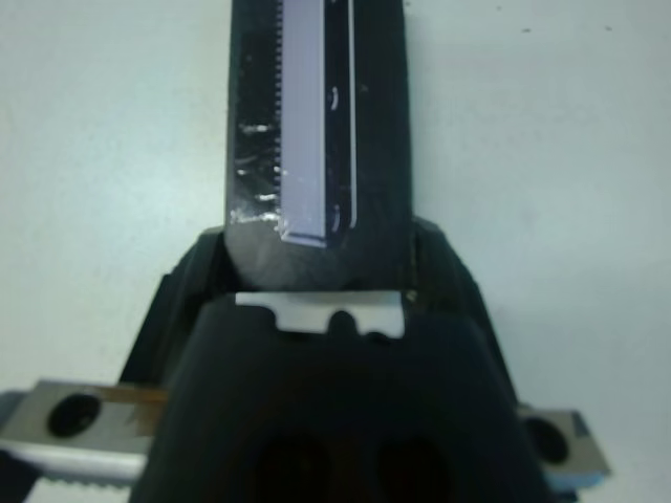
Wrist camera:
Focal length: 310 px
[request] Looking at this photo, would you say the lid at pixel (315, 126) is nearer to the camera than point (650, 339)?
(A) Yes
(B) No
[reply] (A)
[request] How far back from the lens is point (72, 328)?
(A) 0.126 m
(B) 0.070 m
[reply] (A)
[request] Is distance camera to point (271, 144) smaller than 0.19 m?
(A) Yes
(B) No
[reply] (A)
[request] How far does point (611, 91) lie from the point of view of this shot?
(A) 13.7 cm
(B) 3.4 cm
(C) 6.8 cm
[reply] (A)
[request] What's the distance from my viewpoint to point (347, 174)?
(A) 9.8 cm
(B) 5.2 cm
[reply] (A)
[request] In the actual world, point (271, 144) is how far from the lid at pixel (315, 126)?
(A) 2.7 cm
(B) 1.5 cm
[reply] (B)
